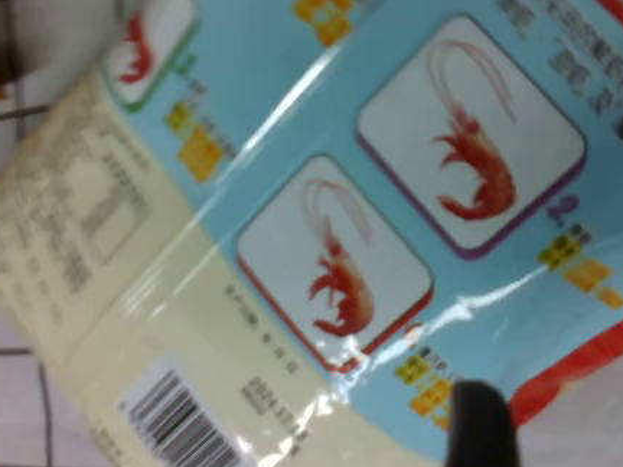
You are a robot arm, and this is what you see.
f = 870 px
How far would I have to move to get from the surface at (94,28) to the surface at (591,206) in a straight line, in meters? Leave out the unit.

0.179

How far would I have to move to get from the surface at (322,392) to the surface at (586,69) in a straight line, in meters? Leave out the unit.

0.082

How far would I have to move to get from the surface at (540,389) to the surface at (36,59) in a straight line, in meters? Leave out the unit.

0.195

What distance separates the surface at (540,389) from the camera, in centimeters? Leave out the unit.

17.5

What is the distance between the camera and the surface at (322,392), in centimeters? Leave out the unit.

18.0

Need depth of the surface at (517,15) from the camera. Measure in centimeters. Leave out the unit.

15.0

